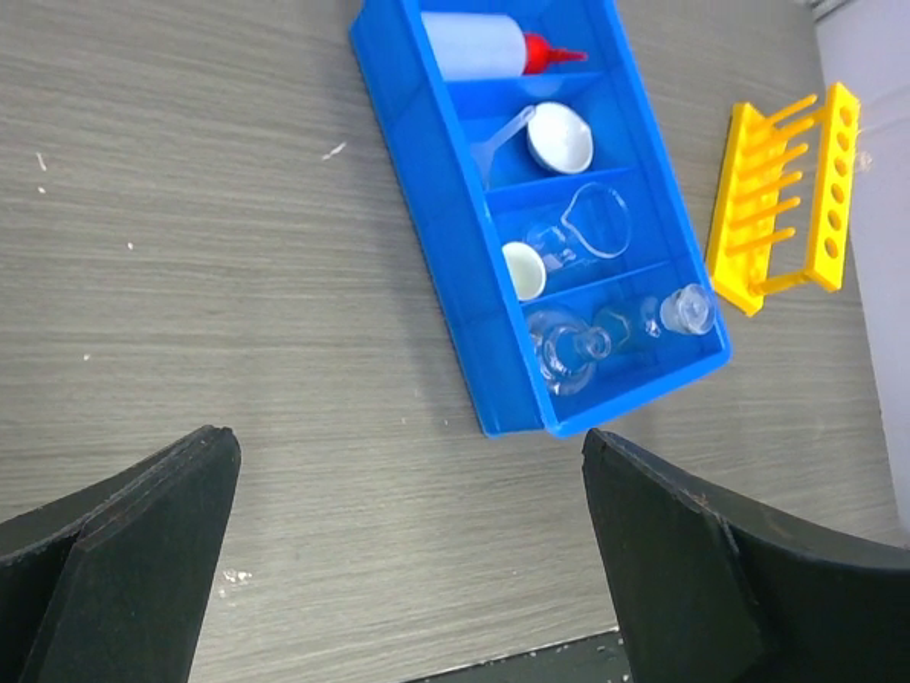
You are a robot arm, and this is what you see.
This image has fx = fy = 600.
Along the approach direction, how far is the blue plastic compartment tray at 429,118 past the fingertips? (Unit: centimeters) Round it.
about 30 centimeters
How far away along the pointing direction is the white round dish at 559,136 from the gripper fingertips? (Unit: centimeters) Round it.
about 39 centimeters
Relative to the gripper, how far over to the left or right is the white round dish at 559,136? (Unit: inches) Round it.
right: 5 inches
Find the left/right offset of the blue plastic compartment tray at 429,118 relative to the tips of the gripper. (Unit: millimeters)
right: 11 millimeters
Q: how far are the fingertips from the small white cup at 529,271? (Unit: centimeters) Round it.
about 32 centimeters
